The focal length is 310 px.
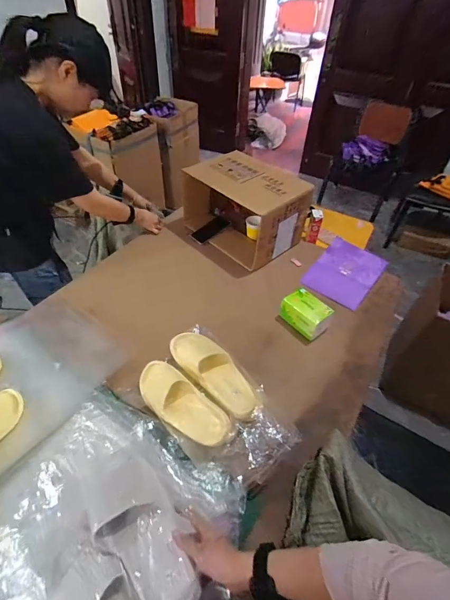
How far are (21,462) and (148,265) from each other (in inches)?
25.32

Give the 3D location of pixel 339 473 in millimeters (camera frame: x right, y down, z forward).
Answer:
(220, 333, 595)

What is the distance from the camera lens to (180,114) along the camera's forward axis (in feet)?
6.116

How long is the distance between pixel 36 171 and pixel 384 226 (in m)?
1.778

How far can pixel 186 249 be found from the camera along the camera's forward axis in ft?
3.430

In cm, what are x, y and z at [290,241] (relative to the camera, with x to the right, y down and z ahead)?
(23.1, -20.7, 109.6)

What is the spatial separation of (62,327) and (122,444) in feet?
1.326

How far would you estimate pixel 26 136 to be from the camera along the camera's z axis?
2.712ft

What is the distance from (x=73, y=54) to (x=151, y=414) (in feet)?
3.020

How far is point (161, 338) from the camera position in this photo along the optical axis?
108.5cm

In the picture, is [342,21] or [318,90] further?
[318,90]

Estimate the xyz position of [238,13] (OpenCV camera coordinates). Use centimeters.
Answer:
(9.3, -190.7, 206.5)

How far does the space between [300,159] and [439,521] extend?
7.966ft

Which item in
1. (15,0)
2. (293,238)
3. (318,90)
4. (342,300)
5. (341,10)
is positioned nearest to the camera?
(342,300)

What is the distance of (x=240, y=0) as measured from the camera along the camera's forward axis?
2.021 meters

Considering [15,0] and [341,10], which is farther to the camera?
[341,10]

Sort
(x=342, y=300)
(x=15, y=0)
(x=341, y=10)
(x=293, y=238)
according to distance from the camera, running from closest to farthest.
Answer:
(x=342, y=300), (x=293, y=238), (x=15, y=0), (x=341, y=10)

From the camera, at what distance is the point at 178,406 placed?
66.7 cm

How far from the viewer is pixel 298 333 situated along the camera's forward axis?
2.923 feet

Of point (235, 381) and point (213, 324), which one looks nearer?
point (235, 381)

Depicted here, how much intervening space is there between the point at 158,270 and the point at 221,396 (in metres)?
0.541

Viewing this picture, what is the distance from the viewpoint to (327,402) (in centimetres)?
86.1

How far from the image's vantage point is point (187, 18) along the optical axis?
7.129 ft
